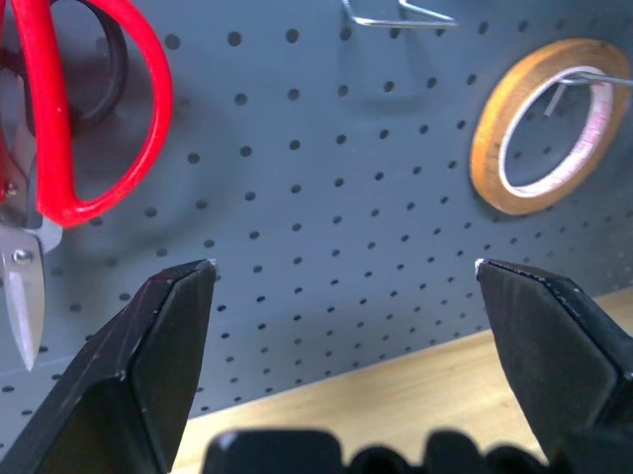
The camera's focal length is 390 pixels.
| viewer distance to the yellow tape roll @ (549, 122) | 0.227 metres |
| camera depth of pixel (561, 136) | 0.237 metres |
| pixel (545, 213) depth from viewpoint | 0.276 metres |
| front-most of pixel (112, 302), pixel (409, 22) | pixel (409, 22) |
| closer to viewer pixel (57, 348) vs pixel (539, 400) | pixel (539, 400) |
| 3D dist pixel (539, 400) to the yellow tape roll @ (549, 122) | 0.202 metres |
